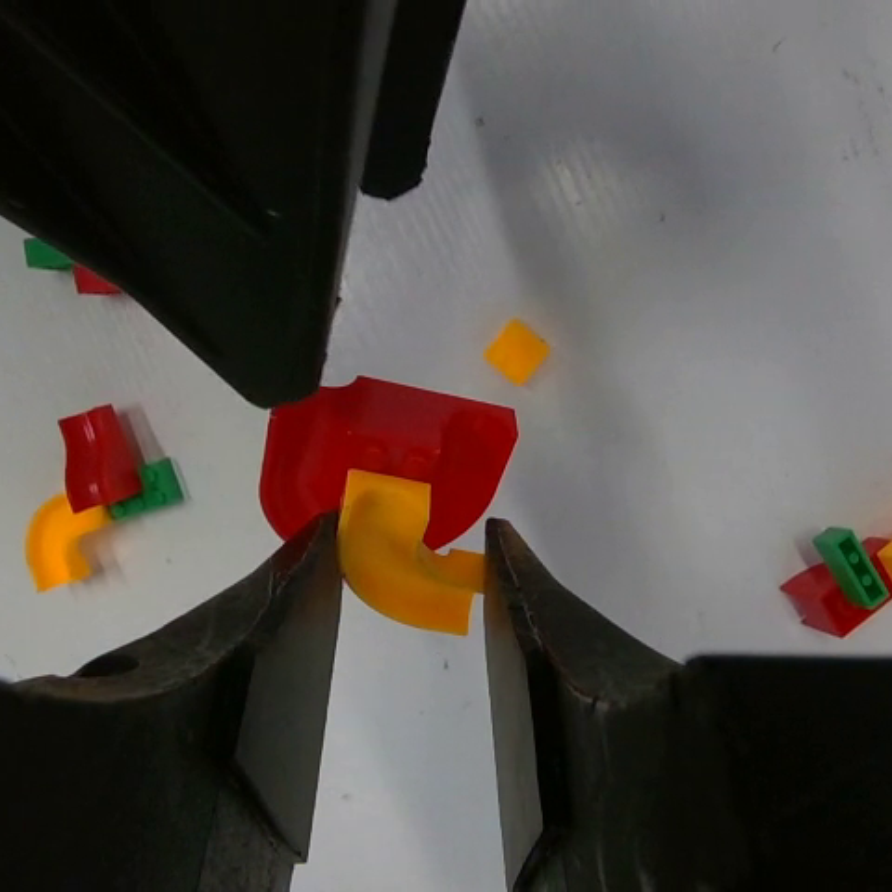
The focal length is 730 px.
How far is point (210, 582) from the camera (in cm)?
26.9
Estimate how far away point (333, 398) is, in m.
0.138
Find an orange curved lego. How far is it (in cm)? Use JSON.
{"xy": [417, 586], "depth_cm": 14.5}
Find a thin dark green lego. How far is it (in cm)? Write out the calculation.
Location: (839, 547)
Edge pixels: (829, 530), (875, 606)
Apparent size = √((875 − 829)² + (606 − 530)²) = 89 px
True size ≈ 2.8 cm
Distance from the camera = focal length × true size / apparent size = 730 × 2.8 / 89 = 23.0 cm
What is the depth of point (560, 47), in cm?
22.3
